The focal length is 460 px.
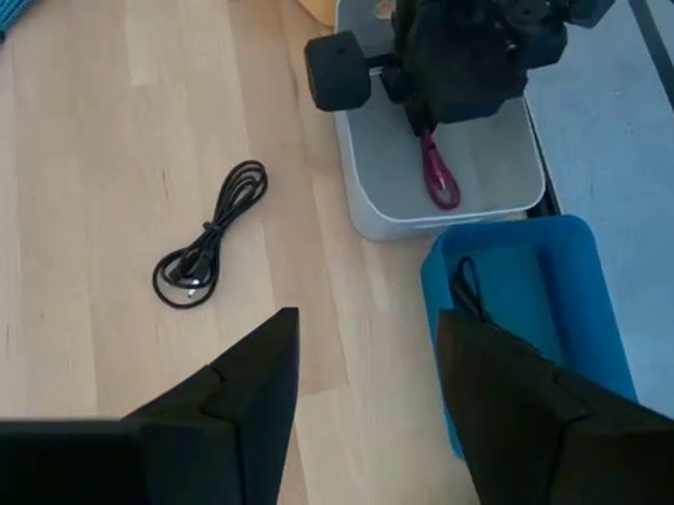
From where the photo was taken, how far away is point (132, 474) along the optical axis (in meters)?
0.03

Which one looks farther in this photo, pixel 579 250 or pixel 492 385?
pixel 579 250

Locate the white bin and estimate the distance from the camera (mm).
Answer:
[499, 177], 396 mm

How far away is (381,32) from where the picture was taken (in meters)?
0.38

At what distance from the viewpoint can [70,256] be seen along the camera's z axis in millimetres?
350

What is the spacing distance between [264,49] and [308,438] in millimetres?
341

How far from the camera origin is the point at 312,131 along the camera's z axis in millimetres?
408

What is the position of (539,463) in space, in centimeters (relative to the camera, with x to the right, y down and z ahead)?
(2.9, 3.0, 6.6)

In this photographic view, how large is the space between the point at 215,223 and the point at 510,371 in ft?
1.05

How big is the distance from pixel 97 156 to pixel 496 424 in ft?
1.27

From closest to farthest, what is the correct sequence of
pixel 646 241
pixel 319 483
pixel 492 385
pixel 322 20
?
1. pixel 492 385
2. pixel 319 483
3. pixel 322 20
4. pixel 646 241

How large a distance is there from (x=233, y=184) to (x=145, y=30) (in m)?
0.17

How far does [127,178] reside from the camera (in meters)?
0.37

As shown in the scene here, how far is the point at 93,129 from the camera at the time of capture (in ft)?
1.24

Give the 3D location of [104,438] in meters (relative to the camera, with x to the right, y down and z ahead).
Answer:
(-0.017, 0.014, 0.034)

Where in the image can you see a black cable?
(465, 293)

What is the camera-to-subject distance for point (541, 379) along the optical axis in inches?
2.80

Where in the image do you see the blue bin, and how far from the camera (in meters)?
[542,303], 0.400 meters

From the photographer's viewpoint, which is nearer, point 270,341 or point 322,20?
point 270,341

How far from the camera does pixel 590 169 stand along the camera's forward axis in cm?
143.5
